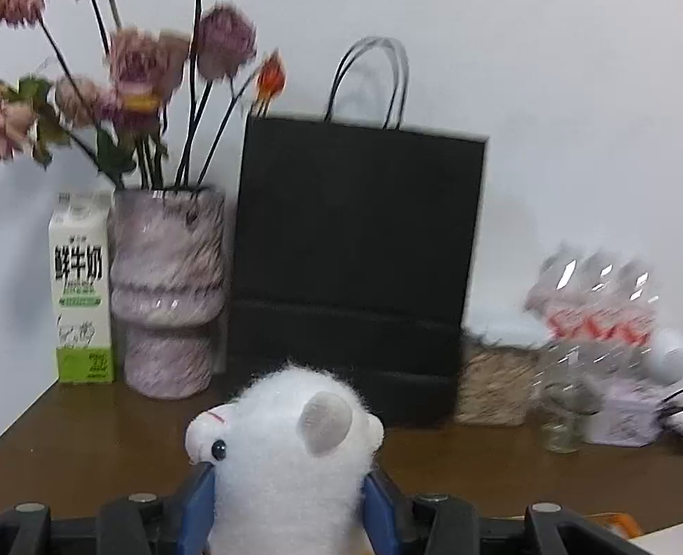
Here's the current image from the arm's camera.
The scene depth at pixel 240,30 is 43.0 centimetres.
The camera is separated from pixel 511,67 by 60.5 centimetres.
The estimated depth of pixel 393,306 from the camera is 55.4 centimetres.
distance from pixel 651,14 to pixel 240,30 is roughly 58.1 centimetres
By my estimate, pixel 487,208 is 64.6 centimetres from the camera.
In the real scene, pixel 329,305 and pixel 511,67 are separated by 38.6 centimetres, point to point.
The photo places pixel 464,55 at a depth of 60.1 centimetres.
